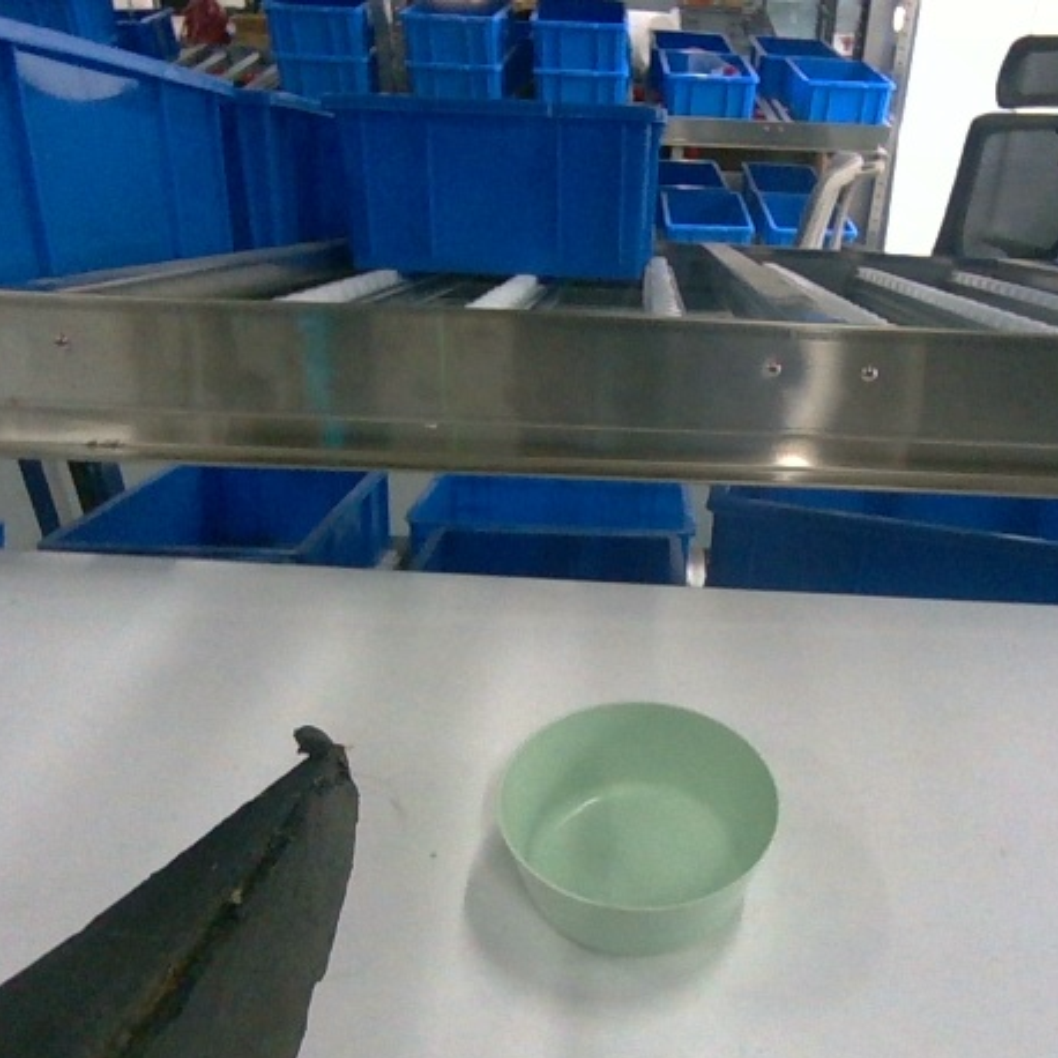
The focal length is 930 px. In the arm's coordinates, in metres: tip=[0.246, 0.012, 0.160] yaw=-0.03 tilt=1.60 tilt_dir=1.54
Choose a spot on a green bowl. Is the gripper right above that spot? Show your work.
Green bowl: pixel (641, 823)
Spot straight below the gripper: below the image
Gap right in the image ~ -0.015 m
Gap up in the image ~ 0.251 m
Image right, in the arm's axes = (cos(yaw), sin(yaw)) = (cos(-0.03), sin(-0.03)) = (1.000, -0.030)
Image up, in the arm's axes = (-sin(yaw), cos(yaw)) = (0.030, 1.000)
Move = gap right * image right + gap up * image up = -0.015 * (1.000, -0.030) + 0.251 * (0.030, 1.000) = (-0.007, 0.251) m
New position = tip + move = (0.246, 0.012) + (-0.007, 0.251) = (0.239, 0.263) m
Length of the move = sqrt((-0.007)**2 + 0.251**2) = 0.251 m
Lined up (within 0.02 m)? 0.251 >= 0.02, so no
